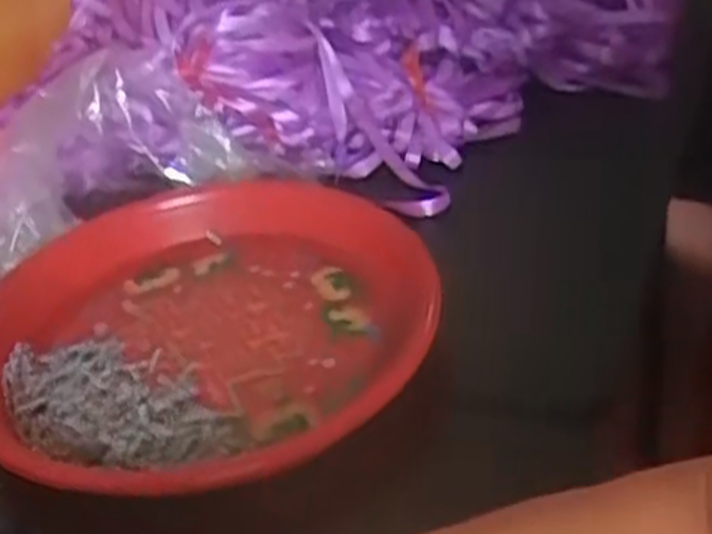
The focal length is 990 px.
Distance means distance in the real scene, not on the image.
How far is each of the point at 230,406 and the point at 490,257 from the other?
540 mm

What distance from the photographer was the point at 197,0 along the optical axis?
653 millimetres

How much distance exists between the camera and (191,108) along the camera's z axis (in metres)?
0.607

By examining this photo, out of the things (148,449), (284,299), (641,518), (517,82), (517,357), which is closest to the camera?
(641,518)

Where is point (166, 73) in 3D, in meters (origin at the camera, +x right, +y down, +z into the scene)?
(-0.118, -0.120, 0.612)

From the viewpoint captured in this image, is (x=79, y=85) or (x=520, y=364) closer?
(x=79, y=85)

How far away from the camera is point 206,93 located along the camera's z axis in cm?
61.6

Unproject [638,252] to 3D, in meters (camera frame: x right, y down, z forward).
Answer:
(0.326, -0.016, 1.145)

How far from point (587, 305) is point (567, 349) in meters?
0.100

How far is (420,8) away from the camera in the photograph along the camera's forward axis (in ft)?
2.214

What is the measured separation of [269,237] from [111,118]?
0.131 meters

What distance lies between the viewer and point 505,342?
115.0 centimetres

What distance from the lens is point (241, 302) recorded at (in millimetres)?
536

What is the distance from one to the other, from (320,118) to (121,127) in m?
0.128

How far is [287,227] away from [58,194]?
0.456 feet

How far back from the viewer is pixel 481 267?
0.985 m

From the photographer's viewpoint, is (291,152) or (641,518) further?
(291,152)

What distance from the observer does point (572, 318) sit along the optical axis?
1161mm

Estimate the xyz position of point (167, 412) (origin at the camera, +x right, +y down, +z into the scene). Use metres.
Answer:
(-0.088, 0.068, 0.461)

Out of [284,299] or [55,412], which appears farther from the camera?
[284,299]

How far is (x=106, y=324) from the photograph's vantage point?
1.753 ft

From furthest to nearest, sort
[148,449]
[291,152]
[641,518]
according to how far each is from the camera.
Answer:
1. [291,152]
2. [148,449]
3. [641,518]

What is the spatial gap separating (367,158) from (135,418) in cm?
26.8
